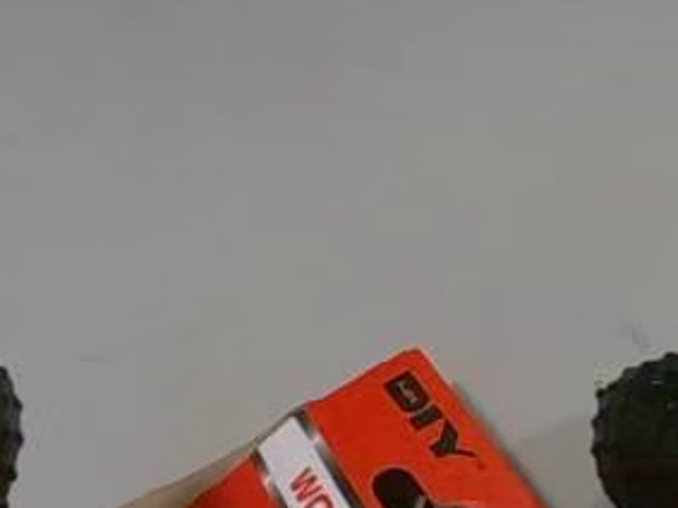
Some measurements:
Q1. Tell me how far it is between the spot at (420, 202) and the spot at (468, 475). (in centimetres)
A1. Close to 6.6 centimetres.

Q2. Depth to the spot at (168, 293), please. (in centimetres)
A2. Around 16.3 centimetres.

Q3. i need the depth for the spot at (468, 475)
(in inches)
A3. Somewhere near 3.9 inches.

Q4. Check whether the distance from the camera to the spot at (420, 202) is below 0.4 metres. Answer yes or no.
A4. yes

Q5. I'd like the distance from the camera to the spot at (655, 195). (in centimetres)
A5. I'd estimate 14.2 centimetres.

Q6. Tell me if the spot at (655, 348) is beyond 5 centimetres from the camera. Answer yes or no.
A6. yes

